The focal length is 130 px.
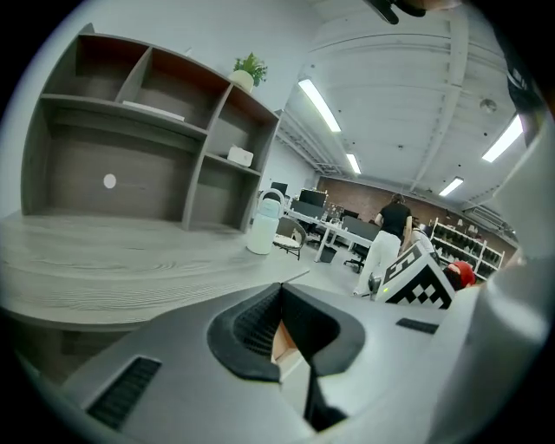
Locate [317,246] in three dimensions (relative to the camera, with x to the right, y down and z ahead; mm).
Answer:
(998, 649, 3142)

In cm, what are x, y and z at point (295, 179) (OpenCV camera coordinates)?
(58.0, -134.0, 417.8)

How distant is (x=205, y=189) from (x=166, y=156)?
0.645 feet

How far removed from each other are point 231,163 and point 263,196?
6.51 inches

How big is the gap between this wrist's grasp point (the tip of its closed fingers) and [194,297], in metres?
0.176

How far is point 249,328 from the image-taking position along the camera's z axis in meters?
0.066

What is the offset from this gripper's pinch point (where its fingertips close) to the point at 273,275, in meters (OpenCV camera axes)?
(-0.018, 0.090, 0.217)

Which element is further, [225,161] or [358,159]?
[358,159]

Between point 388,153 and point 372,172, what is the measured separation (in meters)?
1.263

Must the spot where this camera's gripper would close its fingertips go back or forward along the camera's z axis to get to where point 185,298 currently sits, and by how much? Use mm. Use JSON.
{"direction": "forward", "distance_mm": 57}

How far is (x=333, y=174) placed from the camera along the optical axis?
4473 mm

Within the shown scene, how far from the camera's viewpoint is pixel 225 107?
0.417m

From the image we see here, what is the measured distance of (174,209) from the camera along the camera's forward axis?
0.428m

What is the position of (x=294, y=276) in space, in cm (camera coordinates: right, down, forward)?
(4.8, 15.9, 35.5)

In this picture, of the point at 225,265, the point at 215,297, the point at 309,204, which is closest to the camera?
the point at 215,297

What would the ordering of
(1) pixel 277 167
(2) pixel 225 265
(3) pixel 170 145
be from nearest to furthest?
(2) pixel 225 265 < (3) pixel 170 145 < (1) pixel 277 167

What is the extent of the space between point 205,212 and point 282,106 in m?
0.690

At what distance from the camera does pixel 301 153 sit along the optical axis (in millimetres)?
3703

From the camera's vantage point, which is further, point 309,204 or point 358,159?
point 358,159

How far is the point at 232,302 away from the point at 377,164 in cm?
420.8

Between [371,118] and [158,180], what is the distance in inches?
111.28

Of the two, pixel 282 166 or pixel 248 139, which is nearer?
pixel 248 139

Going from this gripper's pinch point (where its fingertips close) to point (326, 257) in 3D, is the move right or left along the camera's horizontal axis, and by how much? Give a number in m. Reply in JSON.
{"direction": "right", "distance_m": 0.902}

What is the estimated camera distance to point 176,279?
7.65 inches

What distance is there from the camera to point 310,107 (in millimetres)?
1930

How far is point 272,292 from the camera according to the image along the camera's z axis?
0.094m

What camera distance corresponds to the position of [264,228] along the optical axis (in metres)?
0.398
